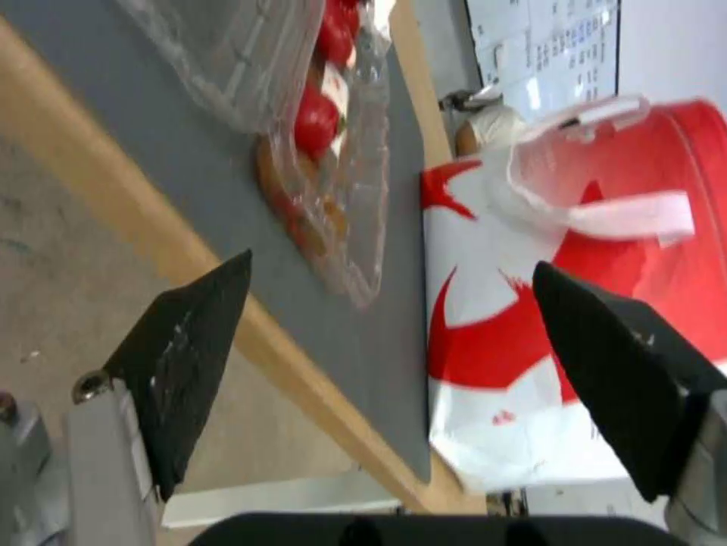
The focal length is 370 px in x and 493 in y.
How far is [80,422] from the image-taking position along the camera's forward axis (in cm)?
6.5

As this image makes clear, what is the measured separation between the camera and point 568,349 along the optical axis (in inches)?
4.27

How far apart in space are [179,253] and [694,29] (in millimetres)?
3660

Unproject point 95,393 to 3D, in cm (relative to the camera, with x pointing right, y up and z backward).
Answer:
(-5.2, -1.7, -7.0)

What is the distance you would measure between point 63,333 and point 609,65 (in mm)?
3587

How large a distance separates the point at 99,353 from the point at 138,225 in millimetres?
840

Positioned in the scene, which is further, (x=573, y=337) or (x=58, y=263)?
(x=58, y=263)

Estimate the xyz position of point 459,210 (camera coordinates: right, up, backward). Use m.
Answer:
(0.114, 0.057, -0.434)

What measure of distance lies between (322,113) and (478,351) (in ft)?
0.840

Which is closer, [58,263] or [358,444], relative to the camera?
[358,444]

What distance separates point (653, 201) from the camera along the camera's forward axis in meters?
0.287

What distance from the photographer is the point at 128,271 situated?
881mm

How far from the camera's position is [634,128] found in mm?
338

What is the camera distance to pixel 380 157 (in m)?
0.263

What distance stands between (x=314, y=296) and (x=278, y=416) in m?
1.188

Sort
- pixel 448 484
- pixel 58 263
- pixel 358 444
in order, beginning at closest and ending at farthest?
pixel 358 444 → pixel 448 484 → pixel 58 263

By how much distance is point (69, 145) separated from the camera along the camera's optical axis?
109 mm

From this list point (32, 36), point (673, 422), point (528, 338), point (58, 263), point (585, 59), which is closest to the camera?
point (673, 422)

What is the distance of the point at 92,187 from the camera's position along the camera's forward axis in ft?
0.388

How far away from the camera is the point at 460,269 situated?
0.402 metres

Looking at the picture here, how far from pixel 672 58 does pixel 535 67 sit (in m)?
0.920

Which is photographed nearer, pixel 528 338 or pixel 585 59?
pixel 528 338

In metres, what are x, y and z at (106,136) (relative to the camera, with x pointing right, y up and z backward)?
(-0.080, 0.032, -0.114)
